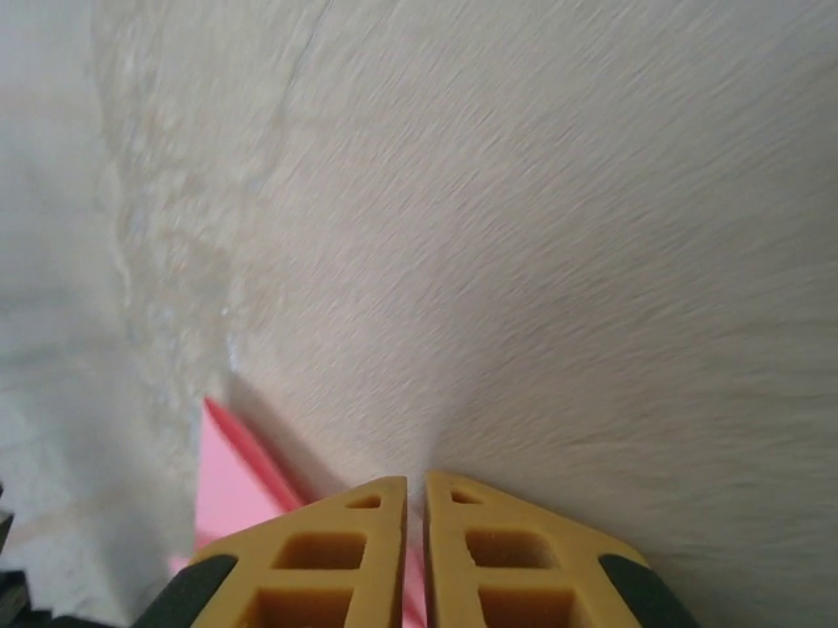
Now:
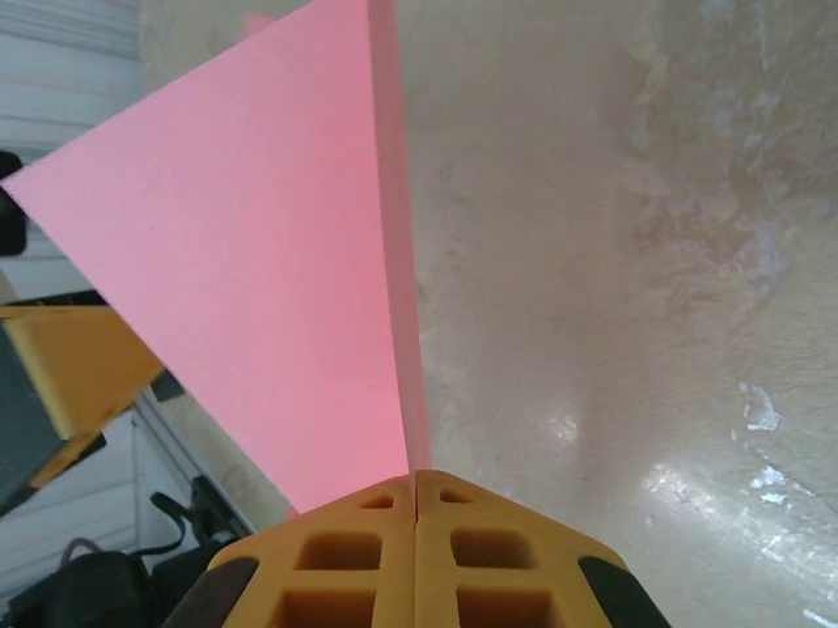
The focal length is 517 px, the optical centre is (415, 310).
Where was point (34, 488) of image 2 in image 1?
out of view
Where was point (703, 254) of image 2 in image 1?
[178, 438]
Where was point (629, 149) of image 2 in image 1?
[132, 343]
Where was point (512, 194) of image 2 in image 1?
[100, 373]
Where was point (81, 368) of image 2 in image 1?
out of view
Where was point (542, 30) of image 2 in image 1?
[80, 235]
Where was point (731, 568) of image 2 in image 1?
out of view
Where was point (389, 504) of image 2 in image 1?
on the gripper
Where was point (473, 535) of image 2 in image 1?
on the gripper
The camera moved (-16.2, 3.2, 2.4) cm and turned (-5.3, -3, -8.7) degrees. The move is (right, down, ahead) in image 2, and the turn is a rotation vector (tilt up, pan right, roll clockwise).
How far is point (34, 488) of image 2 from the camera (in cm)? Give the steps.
In image 1: out of view, so can't triangulate
Depth by eye ≈ 14.5 cm
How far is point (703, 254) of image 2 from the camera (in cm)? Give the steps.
In image 1: (178, 438)
Lens distortion: small
Corrected for the turn = (178, 438) rotated by (5.3, 3, 8.7) degrees = (201, 352)
Shift in x = 201 - 703 = -502 px
Pixels from centre = 201 - 415 = -214 px
Depth = (focal length · move right - pixels from centre · move ahead) / shift = (517 · (-16.2) - (-214) · 2.4) / (-502) = (-8375.4 - (-513.6)) / (-502) = -7861.8 / (-502) = 15.7 cm
